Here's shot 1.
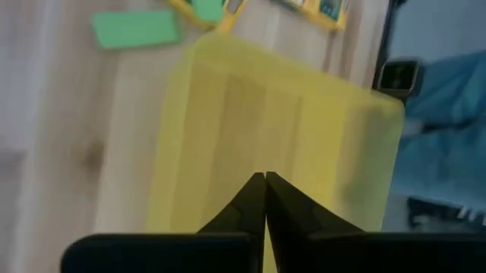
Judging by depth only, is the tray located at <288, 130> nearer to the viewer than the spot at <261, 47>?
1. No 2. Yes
1. No
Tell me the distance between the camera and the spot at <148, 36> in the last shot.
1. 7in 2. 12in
1. 7in
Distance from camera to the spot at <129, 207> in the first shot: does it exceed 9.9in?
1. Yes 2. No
2. No
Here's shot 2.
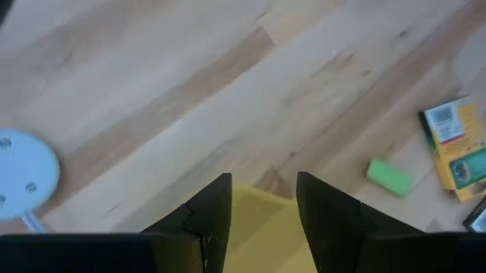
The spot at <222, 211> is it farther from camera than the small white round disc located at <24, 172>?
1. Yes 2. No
2. No
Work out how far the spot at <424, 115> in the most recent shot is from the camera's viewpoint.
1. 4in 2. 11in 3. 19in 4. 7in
2. 11in
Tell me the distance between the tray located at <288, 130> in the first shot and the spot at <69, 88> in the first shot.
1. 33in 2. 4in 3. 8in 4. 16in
3. 8in
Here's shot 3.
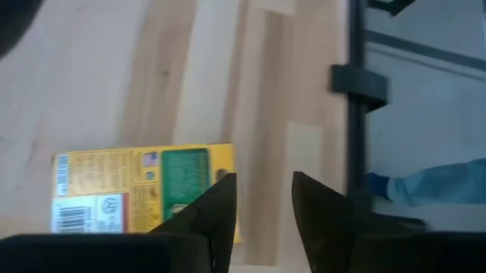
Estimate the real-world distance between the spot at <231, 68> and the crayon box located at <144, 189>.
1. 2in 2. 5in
2. 5in
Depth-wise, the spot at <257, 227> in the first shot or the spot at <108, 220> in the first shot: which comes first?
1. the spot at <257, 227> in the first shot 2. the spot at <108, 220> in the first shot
1. the spot at <257, 227> in the first shot
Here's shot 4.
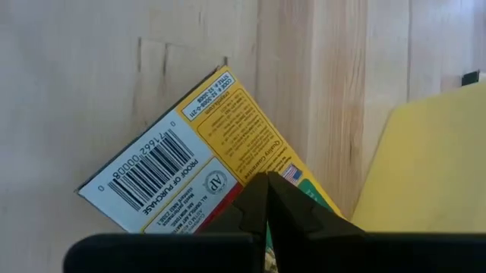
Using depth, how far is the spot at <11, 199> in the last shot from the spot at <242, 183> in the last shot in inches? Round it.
3in
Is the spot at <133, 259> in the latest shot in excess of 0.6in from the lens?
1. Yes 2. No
1. Yes
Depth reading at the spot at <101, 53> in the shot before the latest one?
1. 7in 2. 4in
1. 7in
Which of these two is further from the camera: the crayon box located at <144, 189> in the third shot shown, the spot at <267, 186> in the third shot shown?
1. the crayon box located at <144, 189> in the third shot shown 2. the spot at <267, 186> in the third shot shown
2. the spot at <267, 186> in the third shot shown
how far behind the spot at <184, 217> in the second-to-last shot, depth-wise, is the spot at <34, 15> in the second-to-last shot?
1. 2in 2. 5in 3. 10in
2. 5in
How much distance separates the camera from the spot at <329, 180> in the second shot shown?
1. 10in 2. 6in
1. 10in
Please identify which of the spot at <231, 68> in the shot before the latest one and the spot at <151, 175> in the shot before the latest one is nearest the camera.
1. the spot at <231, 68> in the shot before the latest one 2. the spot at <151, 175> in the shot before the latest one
2. the spot at <151, 175> in the shot before the latest one
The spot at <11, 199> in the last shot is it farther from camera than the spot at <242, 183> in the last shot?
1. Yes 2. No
2. No
